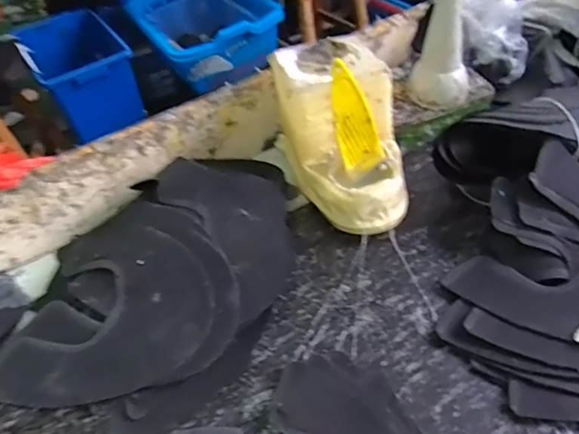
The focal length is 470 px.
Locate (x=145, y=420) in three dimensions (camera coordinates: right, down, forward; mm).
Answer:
(-109, 155, 368)

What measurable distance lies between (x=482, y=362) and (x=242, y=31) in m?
1.425

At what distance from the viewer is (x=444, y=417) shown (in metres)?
0.357

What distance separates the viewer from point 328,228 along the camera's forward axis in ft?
1.584

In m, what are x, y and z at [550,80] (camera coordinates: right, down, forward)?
(0.354, -0.184, 0.624)

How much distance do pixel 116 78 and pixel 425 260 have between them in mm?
1317

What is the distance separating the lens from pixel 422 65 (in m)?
0.558

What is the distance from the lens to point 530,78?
632mm

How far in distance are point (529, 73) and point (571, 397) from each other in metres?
0.451

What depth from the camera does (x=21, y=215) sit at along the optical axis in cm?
48.5

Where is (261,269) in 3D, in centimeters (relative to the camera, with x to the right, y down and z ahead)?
(-2.4, 4.7, 41.8)

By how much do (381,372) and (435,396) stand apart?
0.154 feet

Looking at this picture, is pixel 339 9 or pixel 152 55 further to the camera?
pixel 339 9

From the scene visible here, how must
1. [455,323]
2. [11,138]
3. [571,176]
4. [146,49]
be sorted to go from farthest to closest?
[146,49]
[11,138]
[571,176]
[455,323]

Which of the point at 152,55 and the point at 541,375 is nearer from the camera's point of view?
the point at 541,375

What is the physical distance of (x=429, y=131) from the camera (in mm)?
579

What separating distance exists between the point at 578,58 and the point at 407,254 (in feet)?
1.510

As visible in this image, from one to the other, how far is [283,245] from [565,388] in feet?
0.835

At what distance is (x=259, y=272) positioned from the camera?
1.367 ft

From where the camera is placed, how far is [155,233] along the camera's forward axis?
44.4 cm

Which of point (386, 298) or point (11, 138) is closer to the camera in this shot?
point (386, 298)

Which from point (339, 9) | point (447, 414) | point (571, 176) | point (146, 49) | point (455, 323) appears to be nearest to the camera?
point (447, 414)

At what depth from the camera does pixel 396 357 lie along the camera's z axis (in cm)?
39.3
